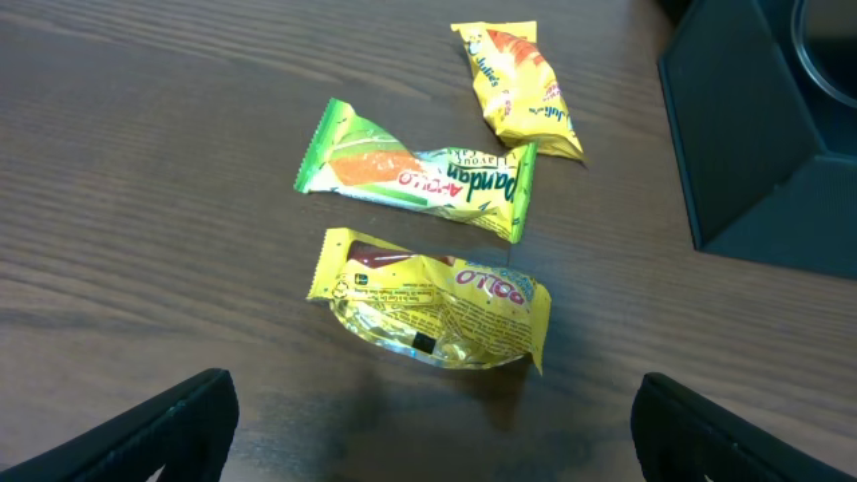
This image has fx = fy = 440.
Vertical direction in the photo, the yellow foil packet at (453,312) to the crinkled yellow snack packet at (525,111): up.
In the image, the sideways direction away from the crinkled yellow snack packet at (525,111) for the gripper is left.
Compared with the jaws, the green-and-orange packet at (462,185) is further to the right in the image.
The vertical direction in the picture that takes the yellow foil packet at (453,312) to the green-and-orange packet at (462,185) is up.
